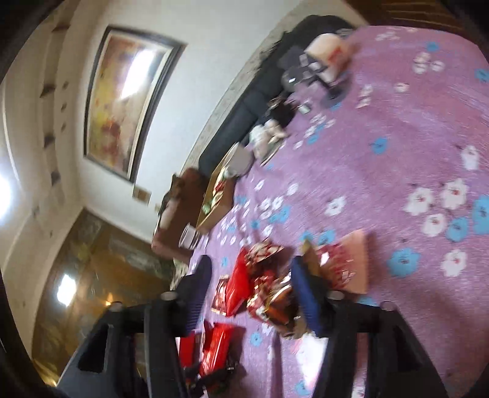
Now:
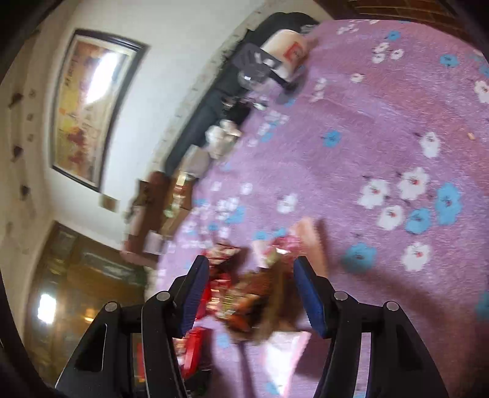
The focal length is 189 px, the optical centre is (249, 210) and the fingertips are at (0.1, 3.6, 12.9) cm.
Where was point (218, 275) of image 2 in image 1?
[262, 272]
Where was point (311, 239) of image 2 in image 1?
[357, 242]
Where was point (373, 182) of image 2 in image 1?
[418, 190]
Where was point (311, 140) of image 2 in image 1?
[358, 146]
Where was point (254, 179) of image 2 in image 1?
[300, 180]
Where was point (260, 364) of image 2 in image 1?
[292, 364]
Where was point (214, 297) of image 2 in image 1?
[255, 294]
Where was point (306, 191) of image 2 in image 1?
[354, 195]
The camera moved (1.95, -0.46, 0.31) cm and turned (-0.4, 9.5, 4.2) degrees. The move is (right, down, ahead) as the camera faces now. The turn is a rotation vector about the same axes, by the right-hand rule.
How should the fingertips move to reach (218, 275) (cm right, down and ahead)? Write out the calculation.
In image 1: (262, 272)
Lens distortion: too large to triangulate
Depth by eye ≈ 21.7 cm
Right of the camera ≈ -3.7 cm
Down from the camera ≈ 7.8 cm
From the fingertips = (right, down, depth) - fingertips = (-3.7, 7.8, 21.7) - (0.1, 3.6, 12.9) = (-3.8, 4.2, 8.8) cm
Between the fingers? no
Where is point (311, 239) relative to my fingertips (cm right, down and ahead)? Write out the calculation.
In image 1: (357, 242)
Lens distortion: too large to triangulate
Depth by eye ≈ 15.0 cm
Right of the camera ≈ 5.2 cm
Down from the camera ≈ 2.4 cm
From the fingertips = (right, down, depth) - fingertips = (5.2, 2.4, 15.0) - (0.1, 3.6, 12.9) = (5.1, -1.2, 2.1) cm
Between the fingers? no
